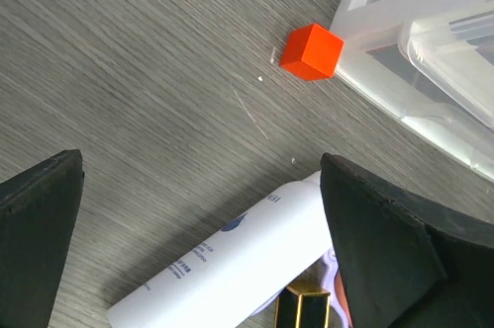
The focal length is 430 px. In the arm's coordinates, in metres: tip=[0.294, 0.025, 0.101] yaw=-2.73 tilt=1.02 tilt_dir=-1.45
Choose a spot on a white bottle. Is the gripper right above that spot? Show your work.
White bottle: at (188, 306)
Going straight down, the gripper lands at: (135, 160)
Error right in the picture: about 0.016 m
Error up in the picture: about -0.067 m
Picture right, in the arm's axes = (cos(yaw), sin(yaw)) = (cos(-2.73), sin(-2.73)) = (-0.916, -0.400)
Picture up, in the arm's axes = (-sin(yaw), cos(yaw)) = (0.400, -0.916)
Move = error right * picture right + error up * picture up = 0.016 * (-0.916, -0.400) + (-0.067) * (0.400, -0.916) = (-0.041, 0.055) m
New position = tip + move = (0.294, 0.025) + (-0.041, 0.055) = (0.253, 0.080) m
Distance to move = sqrt((-0.041)^2 + 0.055^2) = 0.069 m
Lined up (within 0.02 m)? 0.069 >= 0.02, so no
